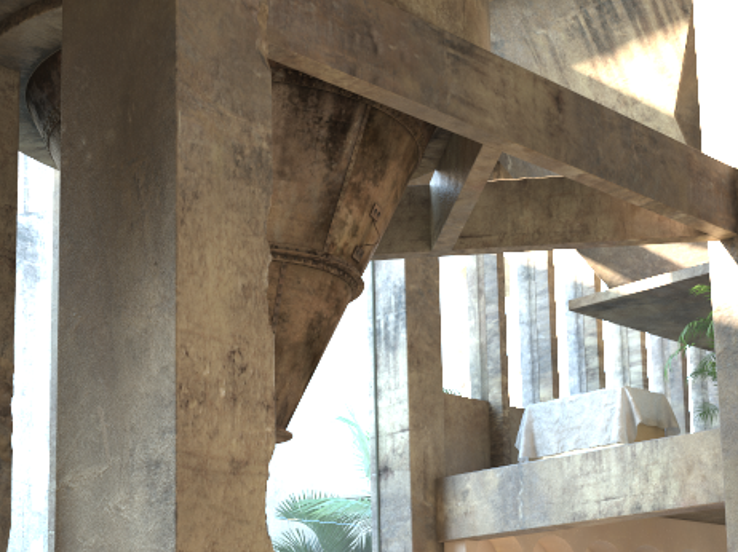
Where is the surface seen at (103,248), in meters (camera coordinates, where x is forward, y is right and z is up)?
(7.65, -1.40, 0.13)

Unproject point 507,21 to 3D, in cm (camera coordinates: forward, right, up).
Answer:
(1638, 158, 285)

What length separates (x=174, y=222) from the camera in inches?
284

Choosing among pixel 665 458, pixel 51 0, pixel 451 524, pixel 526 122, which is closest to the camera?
pixel 51 0

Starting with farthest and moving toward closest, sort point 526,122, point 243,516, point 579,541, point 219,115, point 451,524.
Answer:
1. point 579,541
2. point 451,524
3. point 526,122
4. point 219,115
5. point 243,516

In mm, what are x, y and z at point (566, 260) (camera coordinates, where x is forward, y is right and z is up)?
(57962, 8119, 610)

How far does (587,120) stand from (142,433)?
566cm

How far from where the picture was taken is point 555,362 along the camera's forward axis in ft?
57.0

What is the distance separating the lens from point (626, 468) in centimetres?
1368

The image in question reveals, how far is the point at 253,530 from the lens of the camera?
7.05 metres

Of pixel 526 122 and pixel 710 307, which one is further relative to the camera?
pixel 710 307

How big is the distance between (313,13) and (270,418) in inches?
130

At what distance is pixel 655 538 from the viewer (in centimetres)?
1770

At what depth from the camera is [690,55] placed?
15.3 metres

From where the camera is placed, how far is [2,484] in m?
10.1

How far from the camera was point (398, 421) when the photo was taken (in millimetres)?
15607

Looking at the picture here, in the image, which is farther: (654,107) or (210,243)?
(654,107)

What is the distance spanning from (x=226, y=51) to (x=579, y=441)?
8431 mm

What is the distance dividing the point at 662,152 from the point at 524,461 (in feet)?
15.0

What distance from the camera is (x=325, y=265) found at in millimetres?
10807

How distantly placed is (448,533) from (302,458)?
44625mm

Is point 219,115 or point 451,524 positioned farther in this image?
point 451,524

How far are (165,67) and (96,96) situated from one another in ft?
2.08
